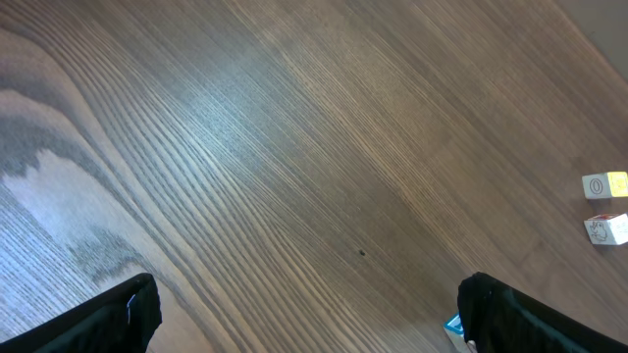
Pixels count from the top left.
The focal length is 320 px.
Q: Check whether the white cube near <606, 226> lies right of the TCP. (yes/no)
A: Yes
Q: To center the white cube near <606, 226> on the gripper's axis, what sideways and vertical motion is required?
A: Right: 34.1 centimeters, then down: 14.0 centimeters
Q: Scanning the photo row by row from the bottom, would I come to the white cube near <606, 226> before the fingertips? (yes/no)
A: No
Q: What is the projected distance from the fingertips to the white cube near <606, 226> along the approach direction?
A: 23.5 centimeters
